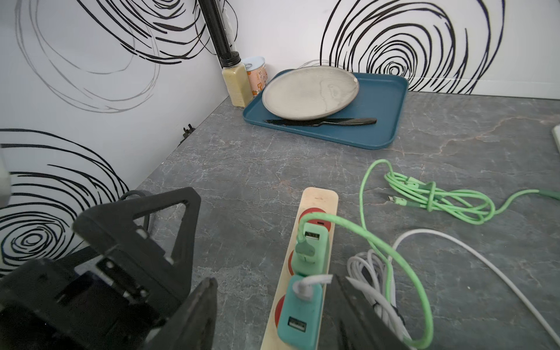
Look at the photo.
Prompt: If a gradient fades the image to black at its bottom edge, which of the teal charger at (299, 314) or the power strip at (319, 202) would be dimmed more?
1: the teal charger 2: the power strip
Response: 1

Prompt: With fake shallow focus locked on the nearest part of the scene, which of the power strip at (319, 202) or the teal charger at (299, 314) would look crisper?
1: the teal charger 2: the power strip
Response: 1

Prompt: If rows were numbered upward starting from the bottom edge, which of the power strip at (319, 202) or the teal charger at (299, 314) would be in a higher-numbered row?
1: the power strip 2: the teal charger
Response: 1

